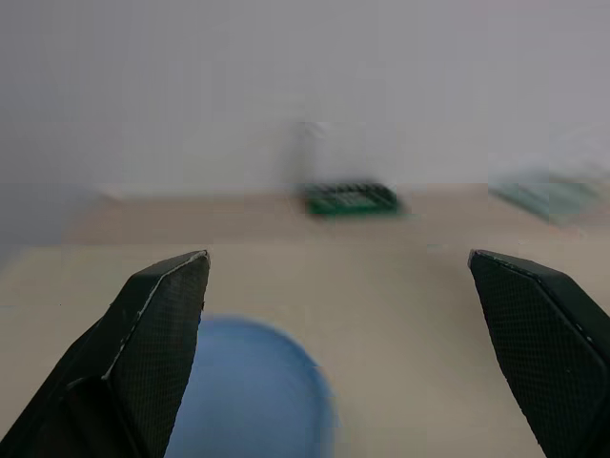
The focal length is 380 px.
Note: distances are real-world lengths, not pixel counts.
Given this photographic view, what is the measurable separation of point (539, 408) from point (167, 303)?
0.075 metres

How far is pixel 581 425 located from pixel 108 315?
3.23 inches

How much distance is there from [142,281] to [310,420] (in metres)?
0.217

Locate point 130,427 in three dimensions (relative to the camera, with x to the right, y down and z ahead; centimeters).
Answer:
(-2.8, 3.2, 6.0)

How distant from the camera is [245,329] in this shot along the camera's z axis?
33.4 centimetres

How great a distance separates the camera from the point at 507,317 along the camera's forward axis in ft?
0.272

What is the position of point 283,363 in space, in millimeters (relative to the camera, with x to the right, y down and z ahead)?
(-17, 107, 304)

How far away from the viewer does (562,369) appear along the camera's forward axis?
66mm

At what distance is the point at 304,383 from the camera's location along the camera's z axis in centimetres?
28.2

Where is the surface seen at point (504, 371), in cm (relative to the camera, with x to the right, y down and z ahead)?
(4.5, 3.2, 8.4)

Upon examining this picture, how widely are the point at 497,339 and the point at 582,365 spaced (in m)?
0.028

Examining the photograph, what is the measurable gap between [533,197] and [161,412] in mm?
764

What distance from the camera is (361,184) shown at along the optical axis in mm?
695

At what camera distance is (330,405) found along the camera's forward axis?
278 mm

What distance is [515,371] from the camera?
8.0cm

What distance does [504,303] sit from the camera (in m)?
0.084

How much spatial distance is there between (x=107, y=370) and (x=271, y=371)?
0.853 feet

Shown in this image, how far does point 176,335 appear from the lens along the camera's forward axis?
0.077 metres
